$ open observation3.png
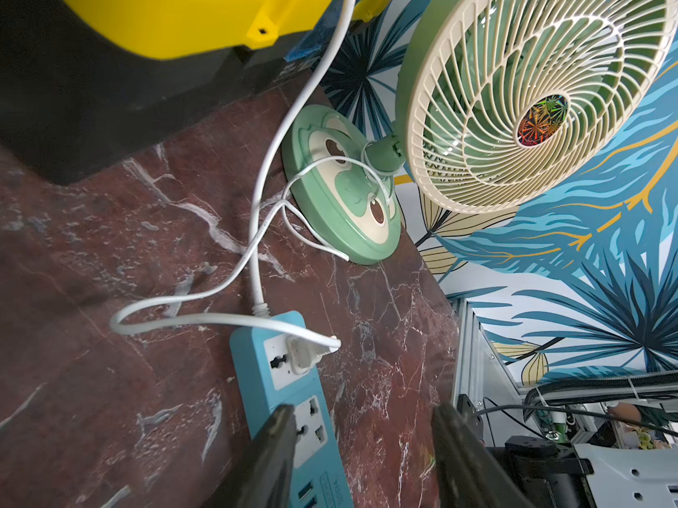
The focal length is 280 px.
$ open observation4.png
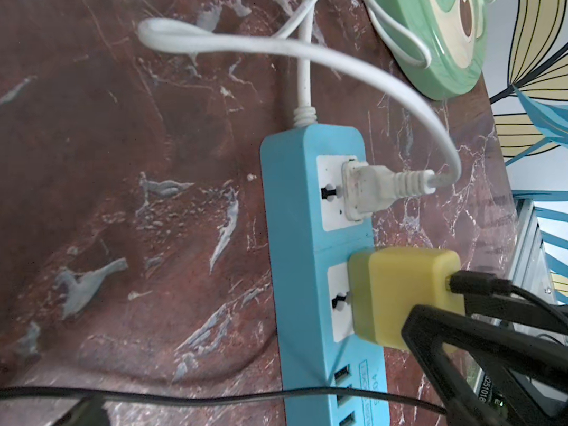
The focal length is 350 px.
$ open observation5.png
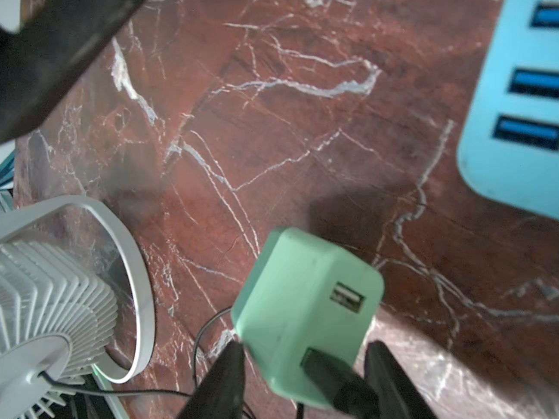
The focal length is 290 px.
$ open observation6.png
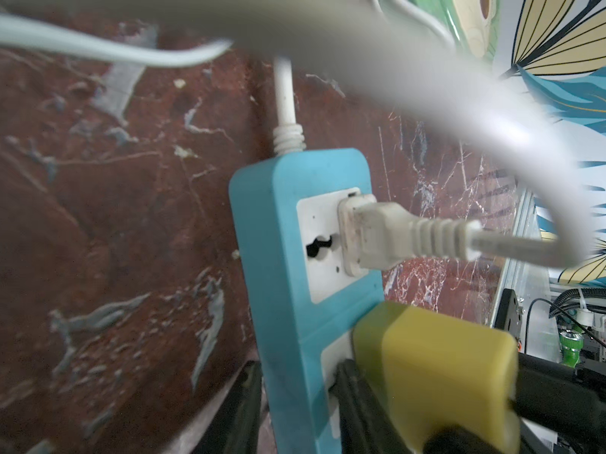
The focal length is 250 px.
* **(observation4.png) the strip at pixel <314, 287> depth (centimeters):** 16.2
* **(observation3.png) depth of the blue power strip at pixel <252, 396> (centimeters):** 20.8
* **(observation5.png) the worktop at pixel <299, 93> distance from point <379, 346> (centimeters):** 9.6
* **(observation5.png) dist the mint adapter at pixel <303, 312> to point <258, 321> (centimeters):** 1.8
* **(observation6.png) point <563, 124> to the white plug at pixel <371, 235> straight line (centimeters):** 47.1
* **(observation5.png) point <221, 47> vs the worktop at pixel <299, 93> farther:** point <221, 47>
